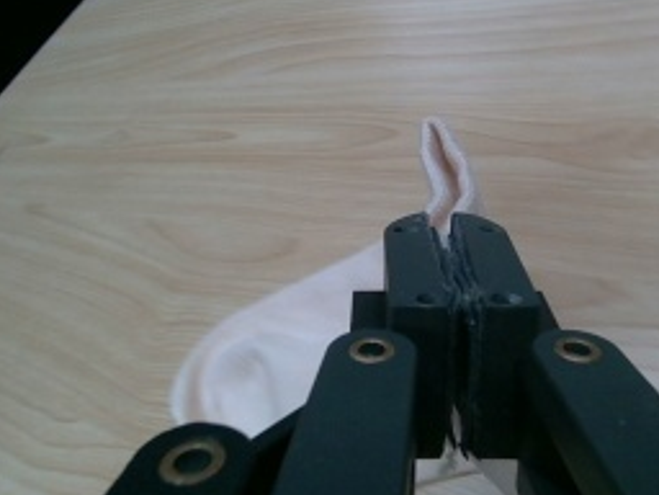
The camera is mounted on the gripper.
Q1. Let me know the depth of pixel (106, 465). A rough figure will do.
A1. 224 millimeters

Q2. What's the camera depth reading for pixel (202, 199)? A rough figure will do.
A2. 288 millimeters

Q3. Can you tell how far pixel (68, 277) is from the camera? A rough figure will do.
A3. 305 millimeters

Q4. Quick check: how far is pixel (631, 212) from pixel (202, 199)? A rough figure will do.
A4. 198 millimeters

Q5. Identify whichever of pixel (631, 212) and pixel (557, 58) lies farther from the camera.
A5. pixel (557, 58)

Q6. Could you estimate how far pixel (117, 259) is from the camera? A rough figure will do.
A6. 293 millimeters

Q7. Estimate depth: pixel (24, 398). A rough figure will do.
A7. 269 millimeters

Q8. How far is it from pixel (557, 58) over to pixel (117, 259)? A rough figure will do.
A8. 229 millimeters

